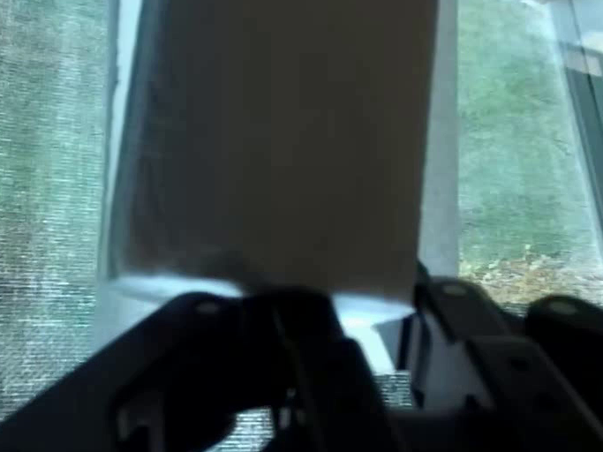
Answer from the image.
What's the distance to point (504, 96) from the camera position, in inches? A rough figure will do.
17 inches.
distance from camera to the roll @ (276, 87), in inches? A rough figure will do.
5 inches.
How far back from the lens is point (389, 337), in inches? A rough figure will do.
6 inches.
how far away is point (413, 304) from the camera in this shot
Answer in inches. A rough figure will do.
5 inches.
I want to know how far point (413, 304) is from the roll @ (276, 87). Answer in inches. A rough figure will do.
2 inches.
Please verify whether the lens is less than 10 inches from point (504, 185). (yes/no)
No.
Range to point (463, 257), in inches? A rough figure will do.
14 inches.
